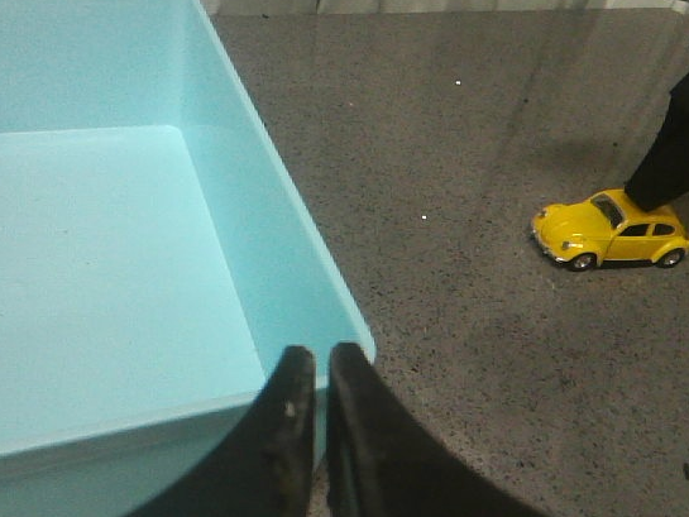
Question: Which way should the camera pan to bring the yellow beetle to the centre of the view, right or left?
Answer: right

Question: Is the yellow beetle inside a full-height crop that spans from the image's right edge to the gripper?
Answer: yes

